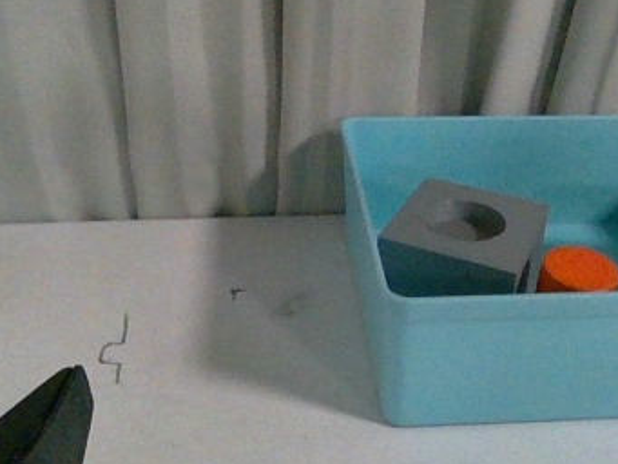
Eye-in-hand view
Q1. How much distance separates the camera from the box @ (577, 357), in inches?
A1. 15.9 inches

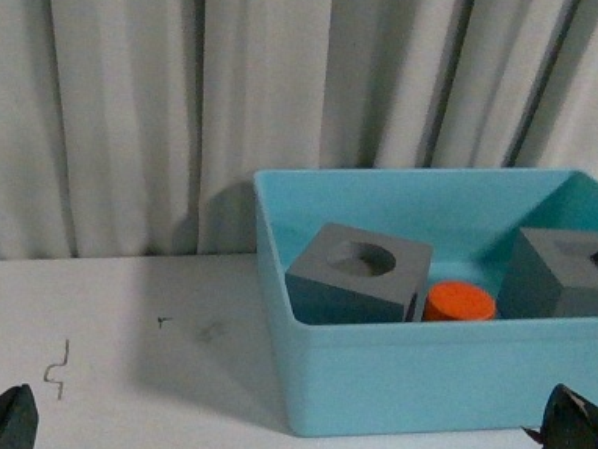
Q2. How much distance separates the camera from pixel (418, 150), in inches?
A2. 24.6 inches

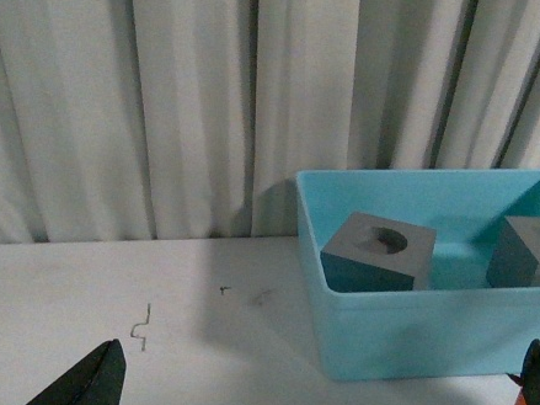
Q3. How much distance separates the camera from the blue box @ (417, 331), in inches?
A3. 15.3 inches

